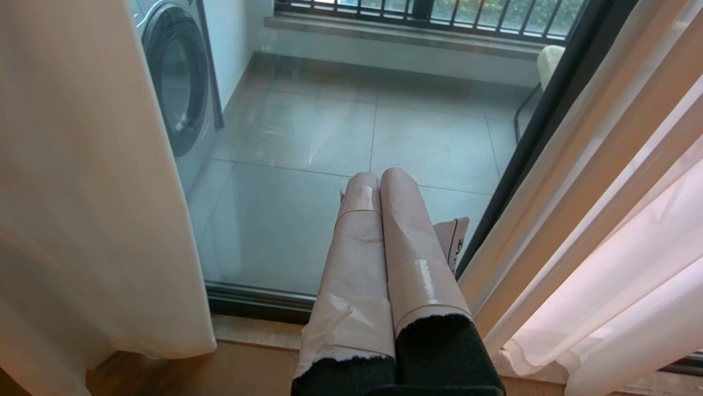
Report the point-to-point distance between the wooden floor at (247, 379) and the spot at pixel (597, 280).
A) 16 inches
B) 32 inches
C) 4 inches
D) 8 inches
B)
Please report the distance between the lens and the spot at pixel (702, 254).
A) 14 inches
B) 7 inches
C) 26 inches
C)
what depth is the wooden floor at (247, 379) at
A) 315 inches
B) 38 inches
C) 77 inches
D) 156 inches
B)
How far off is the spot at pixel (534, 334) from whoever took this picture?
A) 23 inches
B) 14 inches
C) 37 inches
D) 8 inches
C)
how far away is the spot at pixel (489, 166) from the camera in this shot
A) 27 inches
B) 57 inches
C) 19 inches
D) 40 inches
B)
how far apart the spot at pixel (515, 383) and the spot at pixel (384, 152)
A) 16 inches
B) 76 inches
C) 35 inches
C)
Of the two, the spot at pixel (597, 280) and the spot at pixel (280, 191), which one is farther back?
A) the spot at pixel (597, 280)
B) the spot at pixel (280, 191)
B)
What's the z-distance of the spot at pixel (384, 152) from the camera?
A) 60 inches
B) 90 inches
A)
